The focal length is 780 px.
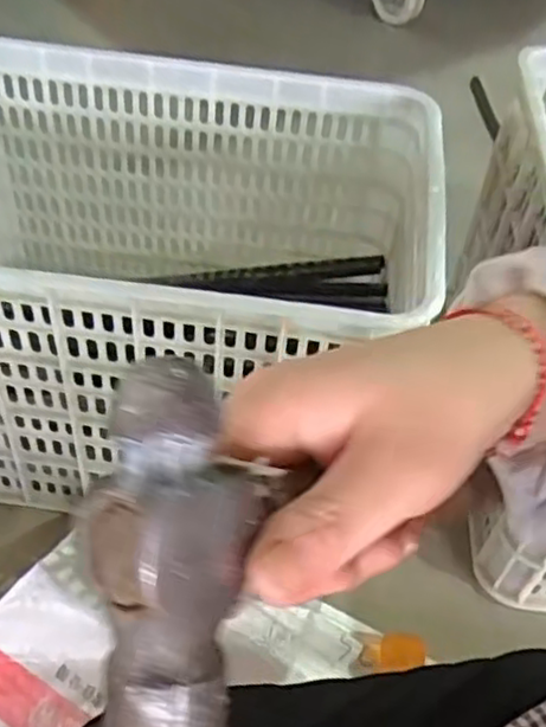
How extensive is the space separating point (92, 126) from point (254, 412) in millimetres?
901

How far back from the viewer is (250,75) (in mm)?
969

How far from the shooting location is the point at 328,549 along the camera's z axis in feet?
0.66

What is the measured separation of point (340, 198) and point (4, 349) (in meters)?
0.52

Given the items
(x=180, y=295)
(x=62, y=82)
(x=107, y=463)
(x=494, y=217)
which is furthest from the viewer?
(x=494, y=217)

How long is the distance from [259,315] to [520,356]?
0.45 m

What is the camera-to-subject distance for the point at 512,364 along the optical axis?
255 millimetres

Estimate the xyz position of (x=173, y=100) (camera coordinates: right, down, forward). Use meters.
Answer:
(-0.125, -0.325, 0.994)

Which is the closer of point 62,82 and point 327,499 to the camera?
point 327,499

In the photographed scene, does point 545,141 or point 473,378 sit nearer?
point 473,378

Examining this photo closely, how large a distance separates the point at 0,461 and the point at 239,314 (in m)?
0.40

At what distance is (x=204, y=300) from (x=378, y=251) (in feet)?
1.60

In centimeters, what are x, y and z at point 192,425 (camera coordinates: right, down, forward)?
(-1.9, 1.5, 18.4)

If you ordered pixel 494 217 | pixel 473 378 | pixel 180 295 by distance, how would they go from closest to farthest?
1. pixel 473 378
2. pixel 180 295
3. pixel 494 217

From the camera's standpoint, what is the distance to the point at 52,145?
106.4 centimetres

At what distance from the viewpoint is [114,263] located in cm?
121.8

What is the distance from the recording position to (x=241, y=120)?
101.6 cm

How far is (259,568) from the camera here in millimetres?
193

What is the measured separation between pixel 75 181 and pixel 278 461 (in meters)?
0.95

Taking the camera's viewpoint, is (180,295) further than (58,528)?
No

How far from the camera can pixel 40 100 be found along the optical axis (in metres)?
1.02

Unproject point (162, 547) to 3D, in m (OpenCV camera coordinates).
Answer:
(-0.025, 0.042, 0.176)

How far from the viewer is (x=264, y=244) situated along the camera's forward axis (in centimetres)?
114.4
